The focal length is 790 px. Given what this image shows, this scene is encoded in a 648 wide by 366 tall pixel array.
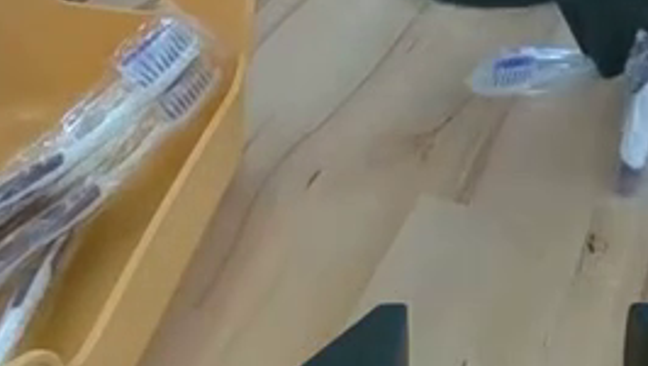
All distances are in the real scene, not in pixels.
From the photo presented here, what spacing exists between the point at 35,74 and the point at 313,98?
0.118 metres

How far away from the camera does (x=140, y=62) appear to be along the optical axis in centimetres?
30.9

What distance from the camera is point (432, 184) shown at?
13.06 inches

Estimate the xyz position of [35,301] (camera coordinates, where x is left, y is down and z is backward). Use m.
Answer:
(0.091, 0.038, -0.273)

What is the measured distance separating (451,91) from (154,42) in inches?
5.53

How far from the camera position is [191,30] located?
0.310 m

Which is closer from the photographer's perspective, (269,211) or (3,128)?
(269,211)

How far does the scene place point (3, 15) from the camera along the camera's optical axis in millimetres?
345

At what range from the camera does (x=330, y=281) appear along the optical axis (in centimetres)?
29.8

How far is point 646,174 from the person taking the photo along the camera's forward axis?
0.327 metres

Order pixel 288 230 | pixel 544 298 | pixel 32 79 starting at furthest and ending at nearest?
1. pixel 32 79
2. pixel 288 230
3. pixel 544 298

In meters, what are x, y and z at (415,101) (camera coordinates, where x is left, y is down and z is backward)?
(-0.044, -0.039, -0.373)

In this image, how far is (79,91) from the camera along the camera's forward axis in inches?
14.09

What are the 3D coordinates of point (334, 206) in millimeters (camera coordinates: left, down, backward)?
(-5, 10, -326)

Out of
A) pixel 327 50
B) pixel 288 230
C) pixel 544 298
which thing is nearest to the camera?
pixel 544 298

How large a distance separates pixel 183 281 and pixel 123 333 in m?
0.060

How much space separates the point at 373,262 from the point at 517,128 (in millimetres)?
103

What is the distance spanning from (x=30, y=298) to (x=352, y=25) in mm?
221

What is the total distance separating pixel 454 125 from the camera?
35.8 centimetres

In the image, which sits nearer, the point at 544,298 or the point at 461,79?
the point at 544,298

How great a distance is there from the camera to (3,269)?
278 millimetres

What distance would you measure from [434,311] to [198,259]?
0.092 m

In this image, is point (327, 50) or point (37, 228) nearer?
point (37, 228)
